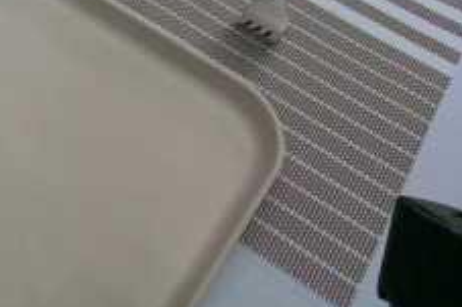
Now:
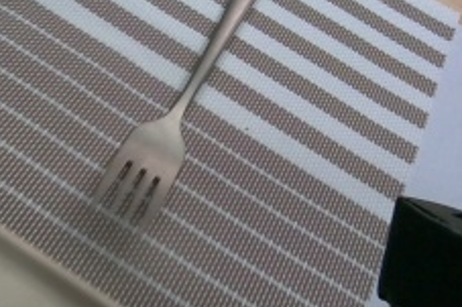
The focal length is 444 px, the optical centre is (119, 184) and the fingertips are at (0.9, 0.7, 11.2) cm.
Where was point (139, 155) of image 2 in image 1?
[256, 19]
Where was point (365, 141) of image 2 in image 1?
[433, 26]
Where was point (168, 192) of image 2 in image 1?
[278, 40]
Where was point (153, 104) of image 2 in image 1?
out of view
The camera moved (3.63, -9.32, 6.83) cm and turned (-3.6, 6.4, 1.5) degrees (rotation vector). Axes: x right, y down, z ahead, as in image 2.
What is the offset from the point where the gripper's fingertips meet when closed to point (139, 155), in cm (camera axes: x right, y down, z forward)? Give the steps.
Match in image 1: (256, 19)
Lens distortion: small
Corrected for the turn = (256, 19) rotated by (3.6, -6.4, -1.5) degrees = (201, -11)
Disparity in y = -11 - 155 = -166 px
Pixels from centre = -11 - 184 = -195 px
Depth = (focal length · move down - pixels from centre · move ahead) / disparity = (444 · (-9.32) - (-195) · 6.83) / (-166) = (-4138.08 - (-1331.85)) / (-166) = -2806.23 / (-166) = 16.9 cm
Right of the camera = (x - centre x) · depth / focal length = (139 - 119) · 16.9 / 444 = 0.8 cm
Down from the camera = (y - centre y) · depth / focal length = (155 - 184) · 16.9 / 444 = -1.1 cm
From the fingertips = (right, down, depth) - fingertips = (0.8, -1.1, 16.9) - (0.9, 0.7, 11.2) = (-0.1, -1.8, 5.7) cm
Between the fingers? no
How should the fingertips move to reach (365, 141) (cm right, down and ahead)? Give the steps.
Match in image 1: (433, 26)
Lens distortion: small
Corrected for the turn = (433, 26) rotated by (3.6, -6.4, -1.5) degrees = (366, -1)
Disparity in y = -1 - 141 = -142 px
Pixels from centre = -1 - 184 = -185 px
Depth = (focal length · move down - pixels from centre · move ahead) / disparity = (444 · (-9.32) - (-185) · 6.83) / (-142) = (-4138.08 - (-1263.55)) / (-142) = -2874.53 / (-142) = 20.2 cm
Right of the camera = (x - centre x) · depth / focal length = (365 - 119) · 20.2 / 444 = 11.2 cm
Down from the camera = (y - centre y) · depth / focal length = (141 - 184) · 20.2 / 444 = -2.0 cm
From the fingertips = (right, down, depth) - fingertips = (11.2, -2.0, 20.2) - (0.9, 0.7, 11.2) = (10.3, -2.7, 9.0) cm
Between the fingers? no
